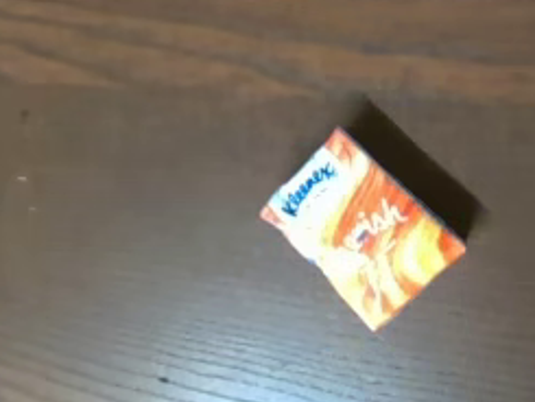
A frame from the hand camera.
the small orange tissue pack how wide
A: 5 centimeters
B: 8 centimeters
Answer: A
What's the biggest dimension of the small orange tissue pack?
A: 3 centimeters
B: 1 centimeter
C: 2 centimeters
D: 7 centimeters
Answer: D
